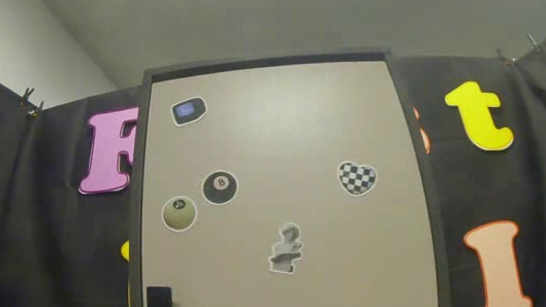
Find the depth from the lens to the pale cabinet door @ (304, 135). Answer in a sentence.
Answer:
As far as I can tell, the pale cabinet door @ (304, 135) is 16.6 inches from the camera.
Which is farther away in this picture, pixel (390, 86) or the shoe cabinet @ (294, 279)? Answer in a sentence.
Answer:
Of pixel (390, 86) and the shoe cabinet @ (294, 279), the one sitting further away is pixel (390, 86).
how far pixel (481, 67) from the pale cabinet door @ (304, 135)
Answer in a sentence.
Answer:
As the crow flies, pixel (481, 67) to the pale cabinet door @ (304, 135) is 35.7 inches.
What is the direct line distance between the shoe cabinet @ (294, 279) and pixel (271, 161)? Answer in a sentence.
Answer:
Measured in 3D, the distance from the shoe cabinet @ (294, 279) to pixel (271, 161) is 6.4 inches.
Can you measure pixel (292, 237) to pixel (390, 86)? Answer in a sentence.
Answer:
The direct distance between pixel (292, 237) and pixel (390, 86) works out to 10.8 inches.
